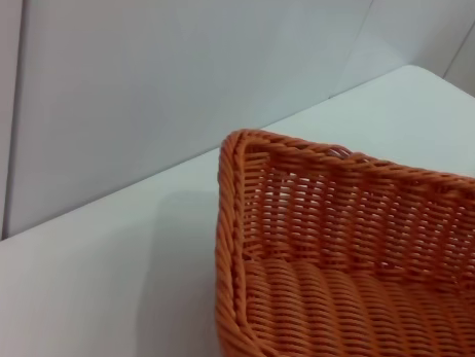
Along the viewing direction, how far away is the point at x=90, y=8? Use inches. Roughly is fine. 14 inches
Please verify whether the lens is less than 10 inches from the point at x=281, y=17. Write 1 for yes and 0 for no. 0
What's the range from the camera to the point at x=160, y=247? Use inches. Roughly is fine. 19 inches
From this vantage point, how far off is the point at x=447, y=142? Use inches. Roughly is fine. 30 inches
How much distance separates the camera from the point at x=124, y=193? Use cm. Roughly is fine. 51 centimeters
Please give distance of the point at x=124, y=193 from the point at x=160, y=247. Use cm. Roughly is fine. 7 centimeters
